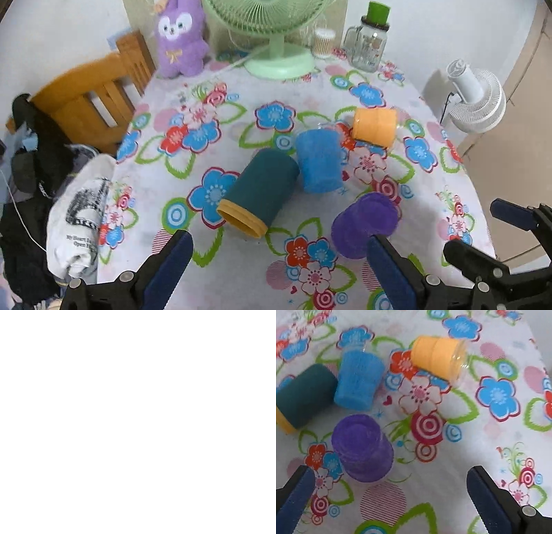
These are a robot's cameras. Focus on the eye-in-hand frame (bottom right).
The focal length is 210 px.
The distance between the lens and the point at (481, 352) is 356 millimetres.
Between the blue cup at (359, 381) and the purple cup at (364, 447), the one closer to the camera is the purple cup.
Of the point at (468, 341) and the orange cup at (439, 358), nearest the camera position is the orange cup at (439, 358).
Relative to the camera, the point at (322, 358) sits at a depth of 347 millimetres.
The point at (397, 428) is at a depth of 288 millimetres.
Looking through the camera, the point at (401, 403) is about 306 millimetres away.
